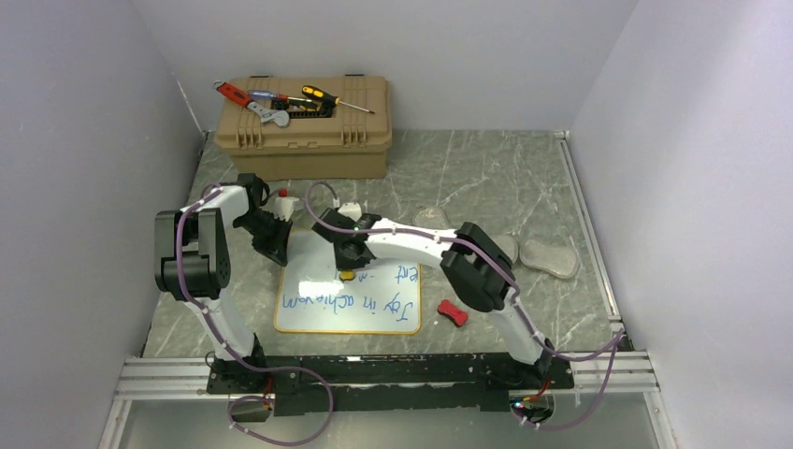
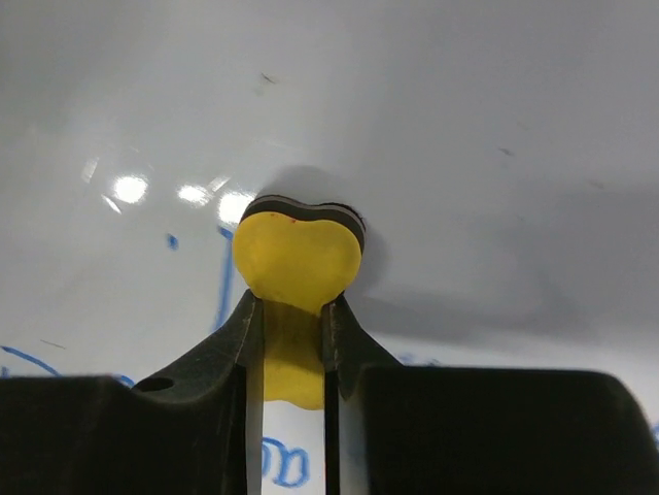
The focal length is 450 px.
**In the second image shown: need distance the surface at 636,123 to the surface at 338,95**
Just about 8.0 cm.

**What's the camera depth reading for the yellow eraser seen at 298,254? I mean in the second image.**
I'd say 12.5 cm.

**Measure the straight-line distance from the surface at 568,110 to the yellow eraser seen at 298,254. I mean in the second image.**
Approximately 8.3 cm.

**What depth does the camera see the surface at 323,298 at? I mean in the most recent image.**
13.0 cm.

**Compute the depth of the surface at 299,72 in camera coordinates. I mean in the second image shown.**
The surface at 299,72 sits about 12.4 cm away.

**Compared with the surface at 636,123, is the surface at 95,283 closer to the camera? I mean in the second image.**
No.

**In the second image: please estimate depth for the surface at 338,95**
Close to 12.5 cm.

